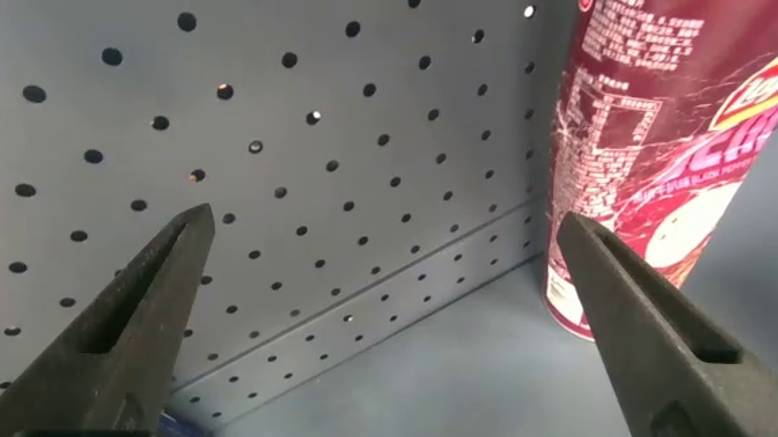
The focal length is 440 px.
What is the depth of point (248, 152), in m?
0.170
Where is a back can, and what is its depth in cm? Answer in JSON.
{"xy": [662, 149], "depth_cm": 15.4}
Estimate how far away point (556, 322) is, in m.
0.270
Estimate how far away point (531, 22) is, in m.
0.183
